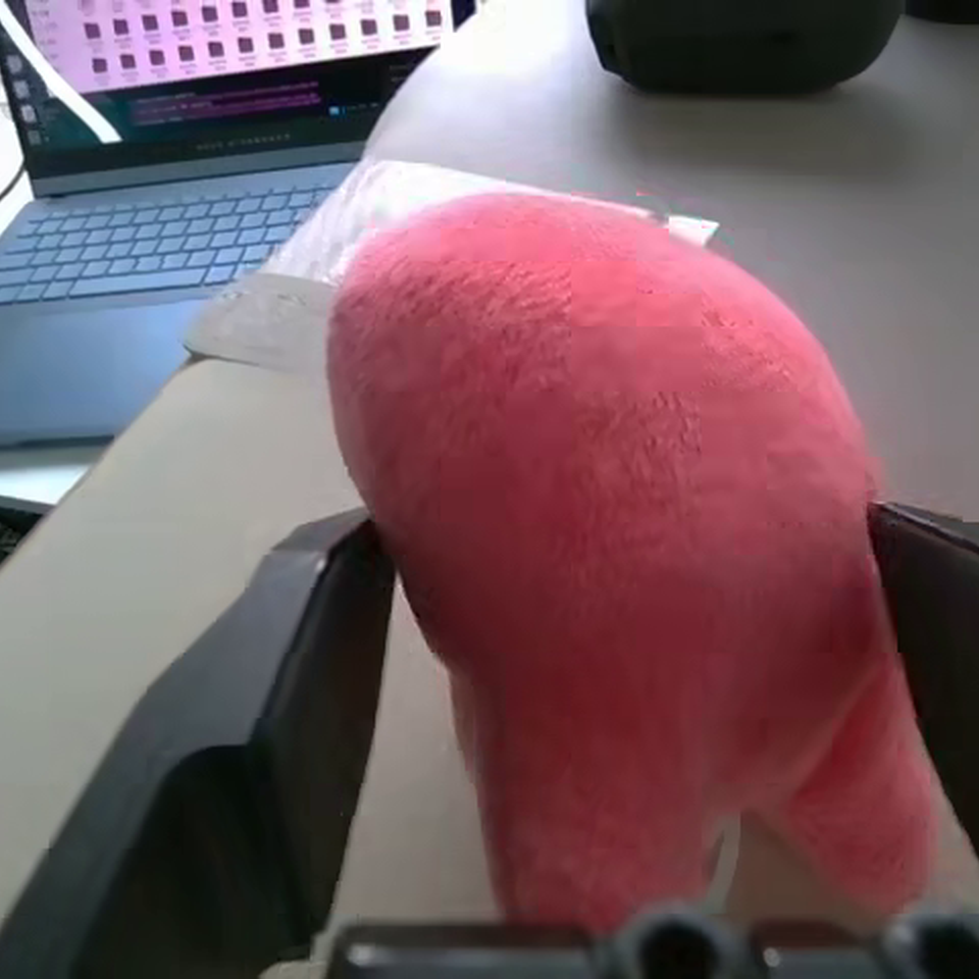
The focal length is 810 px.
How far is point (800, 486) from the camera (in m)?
0.089
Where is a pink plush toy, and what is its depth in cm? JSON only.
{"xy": [612, 512], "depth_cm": 8.1}
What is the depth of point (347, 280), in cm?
9.6
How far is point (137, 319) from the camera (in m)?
0.412
